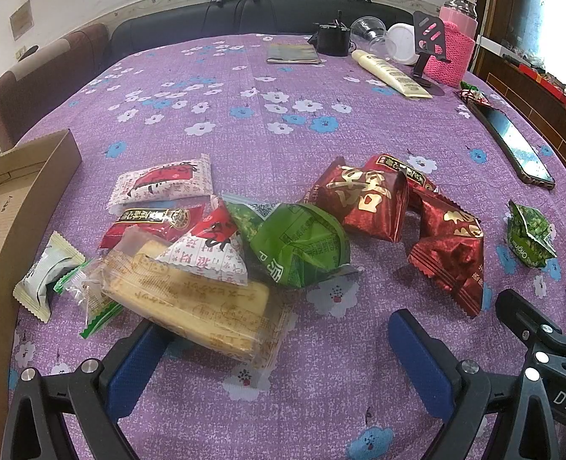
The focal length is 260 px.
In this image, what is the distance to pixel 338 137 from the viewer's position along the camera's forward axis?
200mm

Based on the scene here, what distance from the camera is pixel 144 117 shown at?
229mm

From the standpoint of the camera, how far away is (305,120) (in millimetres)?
216

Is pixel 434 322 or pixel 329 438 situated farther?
pixel 434 322

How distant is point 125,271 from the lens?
3.68 inches

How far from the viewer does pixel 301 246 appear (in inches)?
3.96

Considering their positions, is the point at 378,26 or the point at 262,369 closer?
the point at 262,369

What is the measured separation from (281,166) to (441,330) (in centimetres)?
14.2

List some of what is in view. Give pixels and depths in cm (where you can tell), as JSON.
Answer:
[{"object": "small pale green packet", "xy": [45, 277]}, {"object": "purple flowered tablecloth", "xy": [242, 113], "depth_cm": 22.2}, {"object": "clear-wrapped biscuit pack", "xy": [195, 307]}]

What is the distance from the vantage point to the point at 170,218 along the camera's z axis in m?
0.127

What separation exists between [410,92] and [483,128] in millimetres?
107

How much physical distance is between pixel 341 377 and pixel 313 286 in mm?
46

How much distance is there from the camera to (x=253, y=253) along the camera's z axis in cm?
10.6

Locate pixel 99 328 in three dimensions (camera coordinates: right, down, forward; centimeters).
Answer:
(-8.7, 4.6, 9.4)

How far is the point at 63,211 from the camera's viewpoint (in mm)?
152

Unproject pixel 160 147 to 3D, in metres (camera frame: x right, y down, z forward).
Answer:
(-0.102, -0.070, 0.193)

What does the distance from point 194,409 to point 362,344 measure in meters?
0.079
